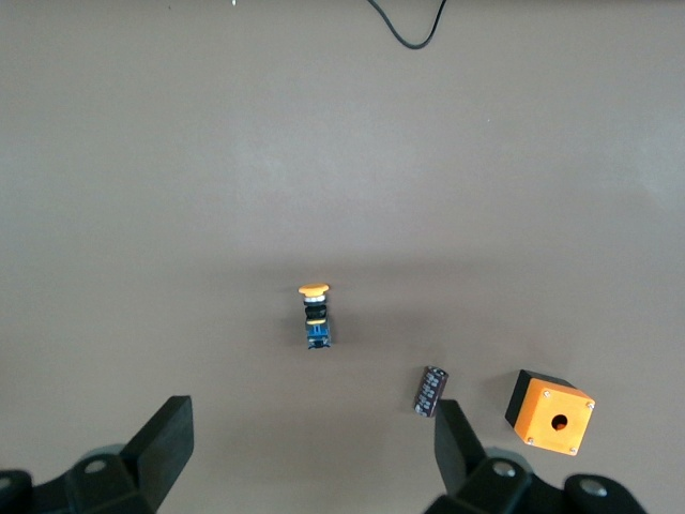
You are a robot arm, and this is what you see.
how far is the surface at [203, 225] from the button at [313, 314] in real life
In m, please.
Approximately 0.183 m.
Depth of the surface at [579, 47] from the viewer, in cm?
52.2 cm from the camera.
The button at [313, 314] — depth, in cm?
Looks like 52.6 cm.
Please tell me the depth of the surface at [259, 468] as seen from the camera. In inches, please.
It's 23.0 in away.
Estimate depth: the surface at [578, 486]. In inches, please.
I'd estimate 3.8 in.
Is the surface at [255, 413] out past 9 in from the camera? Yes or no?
Yes.
